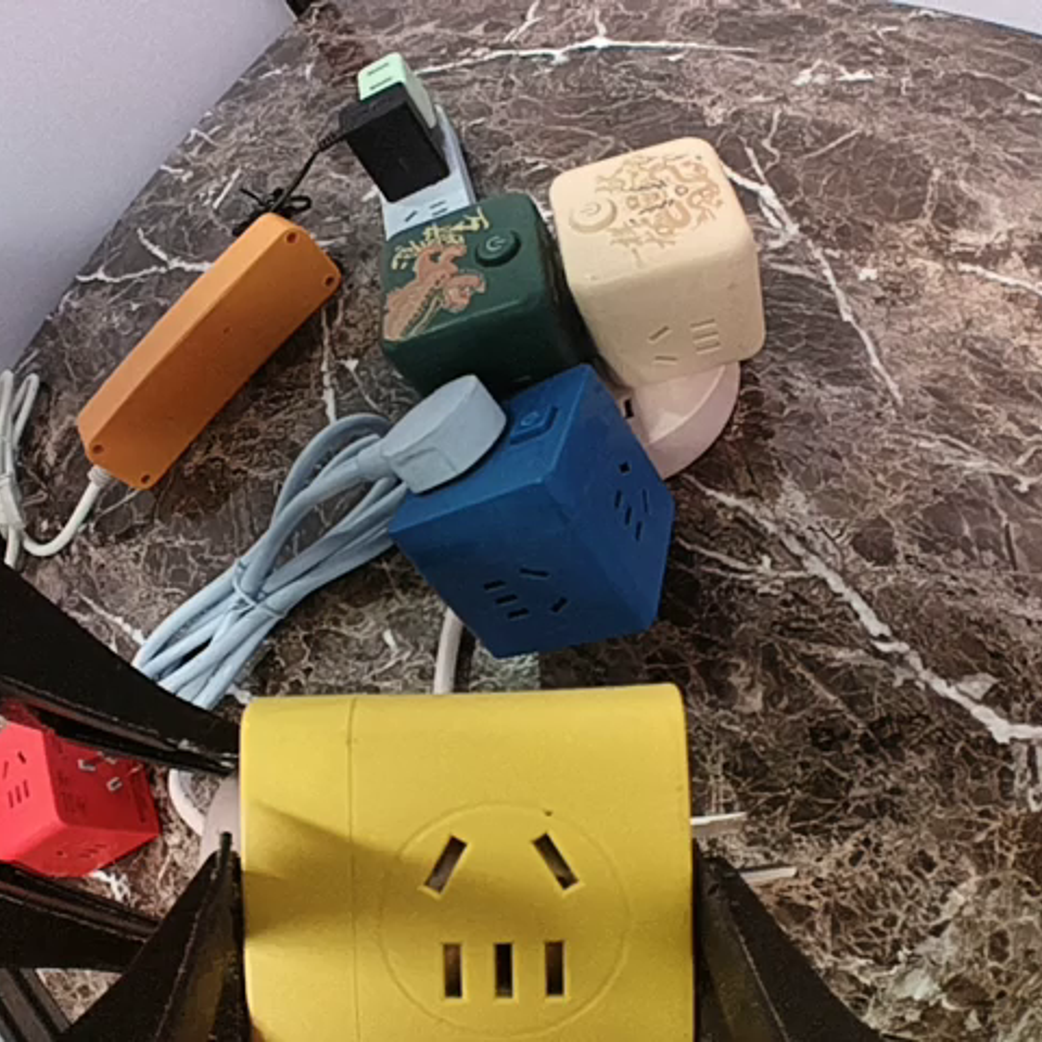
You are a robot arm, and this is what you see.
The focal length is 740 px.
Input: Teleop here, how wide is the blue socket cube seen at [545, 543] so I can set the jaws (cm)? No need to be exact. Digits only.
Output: 8
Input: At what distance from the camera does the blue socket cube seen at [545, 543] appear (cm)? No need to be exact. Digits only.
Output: 20
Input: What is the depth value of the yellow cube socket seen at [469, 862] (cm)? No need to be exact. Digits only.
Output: 9
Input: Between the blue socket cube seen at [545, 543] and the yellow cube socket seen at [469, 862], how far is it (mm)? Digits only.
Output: 118
